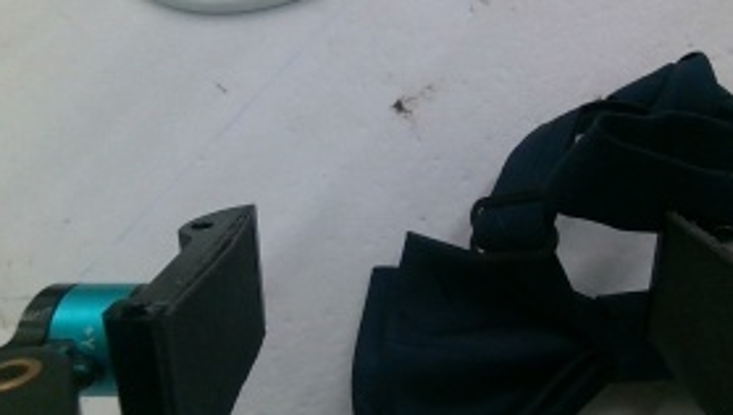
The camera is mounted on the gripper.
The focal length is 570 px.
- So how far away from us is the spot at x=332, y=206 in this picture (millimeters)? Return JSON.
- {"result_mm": 152}
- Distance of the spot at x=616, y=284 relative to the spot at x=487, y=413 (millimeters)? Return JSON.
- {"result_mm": 43}
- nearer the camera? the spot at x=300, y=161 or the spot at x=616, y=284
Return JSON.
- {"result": "spot at x=616, y=284"}
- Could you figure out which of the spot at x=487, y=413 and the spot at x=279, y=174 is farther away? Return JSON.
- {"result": "spot at x=279, y=174"}
